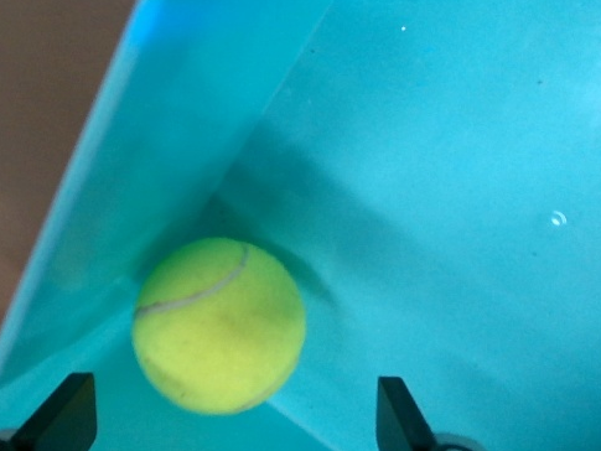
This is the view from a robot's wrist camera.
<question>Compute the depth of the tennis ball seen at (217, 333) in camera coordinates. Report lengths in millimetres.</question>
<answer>160 millimetres.</answer>
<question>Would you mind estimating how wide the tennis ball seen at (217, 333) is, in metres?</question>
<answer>0.061 metres.</answer>
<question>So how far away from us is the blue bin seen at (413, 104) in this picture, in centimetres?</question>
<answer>16.2 centimetres.</answer>
